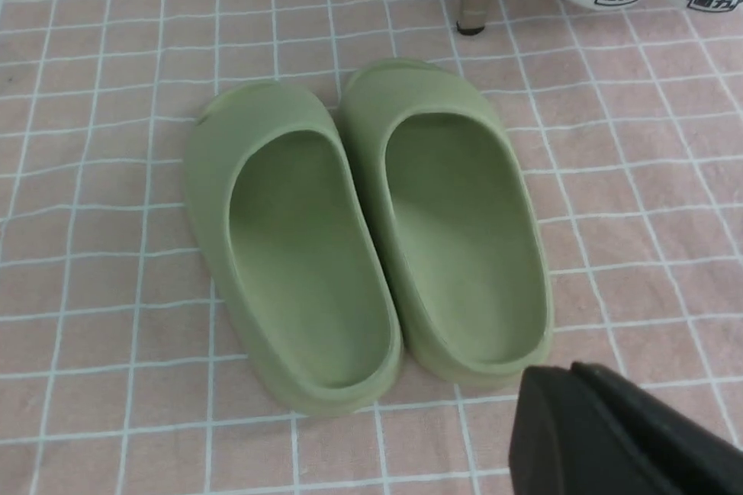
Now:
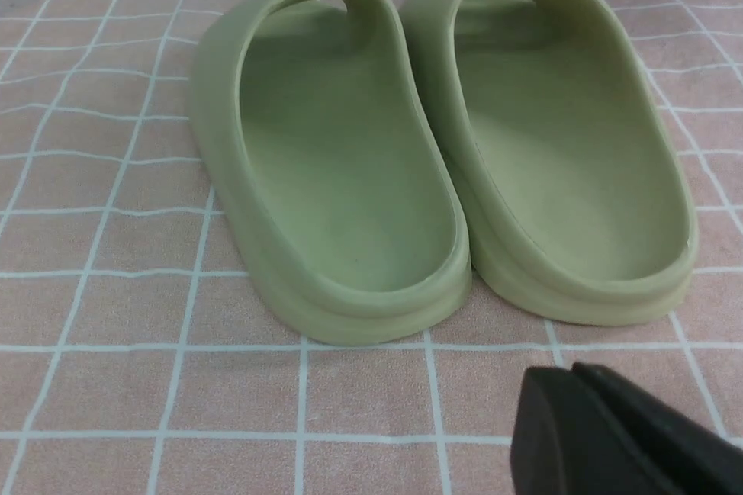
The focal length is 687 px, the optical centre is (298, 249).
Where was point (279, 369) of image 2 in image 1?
[278, 435]
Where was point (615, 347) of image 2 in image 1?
[498, 399]
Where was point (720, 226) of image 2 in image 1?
[580, 287]
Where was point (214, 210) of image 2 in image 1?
[217, 299]
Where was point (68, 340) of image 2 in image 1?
[130, 424]
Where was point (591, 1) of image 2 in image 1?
[484, 130]
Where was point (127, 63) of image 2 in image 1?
[123, 147]
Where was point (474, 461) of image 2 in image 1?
[406, 494]
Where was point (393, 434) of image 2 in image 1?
[355, 479]
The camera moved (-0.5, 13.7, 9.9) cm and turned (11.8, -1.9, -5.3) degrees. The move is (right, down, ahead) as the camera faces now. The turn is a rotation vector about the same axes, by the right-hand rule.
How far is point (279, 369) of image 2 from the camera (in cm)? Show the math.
In image 1: (278, 435)
Lens distortion: small
Corrected for the turn = (278, 435) rotated by (-11.8, 1.9, 5.3) degrees = (275, 596)
Parallax in y = 596 − 369 = 227 px
Pixels from centre = 596 − 249 = 347 px
Depth = (focal length × move down − pixels from centre × move ahead) / parallax = (687 × 13.7 − 347 × 9.9) / 227 = (9411.9 − 3435.3) / 227 = 5976.6 / 227 = 26.3 cm
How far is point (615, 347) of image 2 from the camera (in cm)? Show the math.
In image 1: (498, 399)
Lens distortion: small
Corrected for the turn = (498, 399) rotated by (-11.8, 1.9, 5.3) degrees = (516, 580)
Parallax in y = 580 − 347 = 233 px
Pixels from centre = 580 − 249 = 331 px
Depth = (focal length × move down − pixels from centre × move ahead) / parallax = (687 × 13.7 − 331 × 9.9) / 233 = (9411.9 − 3276.9) / 233 = 6135 / 233 = 26.3 cm
